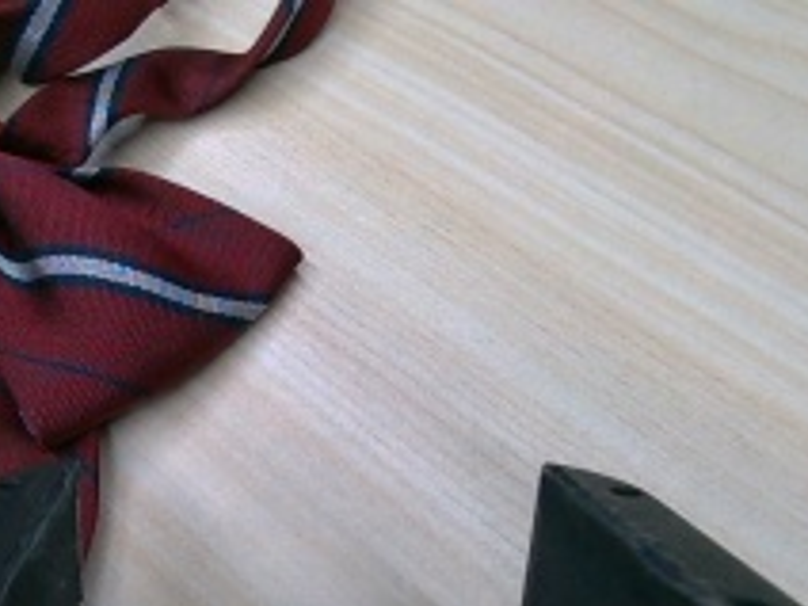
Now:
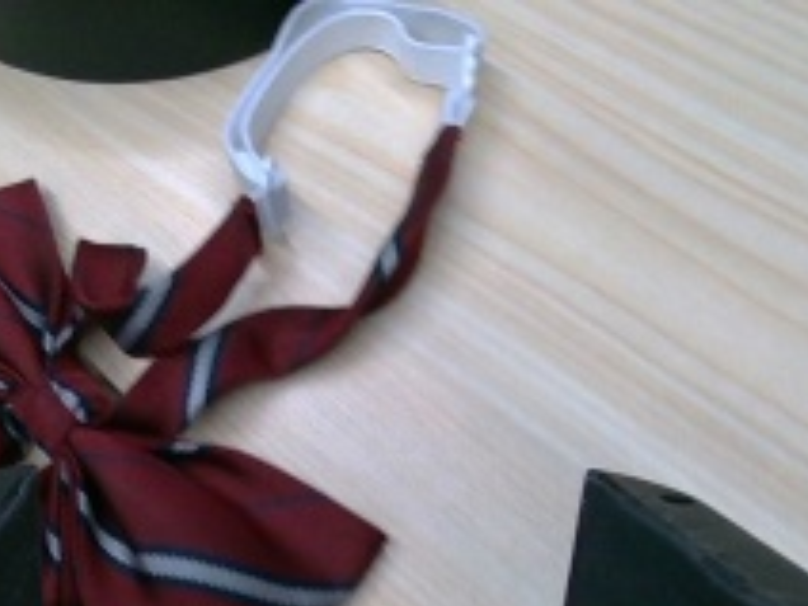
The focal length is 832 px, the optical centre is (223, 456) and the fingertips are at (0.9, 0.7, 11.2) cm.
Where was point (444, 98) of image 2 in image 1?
out of view
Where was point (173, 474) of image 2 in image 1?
[73, 190]
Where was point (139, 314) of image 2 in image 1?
[31, 24]
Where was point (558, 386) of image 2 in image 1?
[476, 122]
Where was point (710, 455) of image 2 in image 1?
[630, 178]
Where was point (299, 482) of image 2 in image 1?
[209, 199]
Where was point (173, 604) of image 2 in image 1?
[73, 302]
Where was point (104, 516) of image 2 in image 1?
out of view
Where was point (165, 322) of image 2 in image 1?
[57, 42]
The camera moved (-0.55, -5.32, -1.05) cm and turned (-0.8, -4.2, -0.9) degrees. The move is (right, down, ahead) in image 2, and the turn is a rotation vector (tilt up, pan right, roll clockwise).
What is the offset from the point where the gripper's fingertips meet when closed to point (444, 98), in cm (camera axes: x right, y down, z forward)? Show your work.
Match in image 1: out of view, so can't triangulate
Estimated depth ≈ 19.5 cm
Right of the camera = (x − centre x) × depth / focal length = (444 − 223) × 19.5 / 832 = 5.2 cm
Down from the camera = (y − centre y) × depth / focal length = (98 − 456) × 19.5 / 832 = -8.4 cm
Offset = (right, down, depth) − fingertips = (5.2, -8.4, 19.5) − (0.9, 0.7, 11.2) = (4.3, -9.1, 8.3) cm
Is that point where the fingertips would close? no
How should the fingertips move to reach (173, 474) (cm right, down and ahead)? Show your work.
Match in image 1: (73, 190)
Lens distortion: small
With the camera's turn undone = (73, 190) rotated by (0.8, 4.2, 0.9) degrees = (139, 178)
Parallax in y = 178 − 474 = -296 px
Pixels from centre = 178 − 456 = -278 px
Depth = (focal length × move down − pixels from centre × move ahead) / parallax = (832 × (-5.32) − (-278) × (-1.05)) / (-296) = (-4426.24 − 291.9) / (-296) = -4718.14 / (-296) = 15.9 cm
Right of the camera = (x − centre x) × depth / focal length = (173 − 223) × 15.9 / 832 = -1.0 cm
Down from the camera = (y − centre y) × depth / focal length = (474 − 456) × 15.9 / 832 = 0.3 cm
Offset = (right, down, depth) − fingertips = (-1.0, 0.3, 15.9) − (0.9, 0.7, 11.2) = (-1.9, -0.4, 4.7) cm
Is that point where the fingertips would close? no
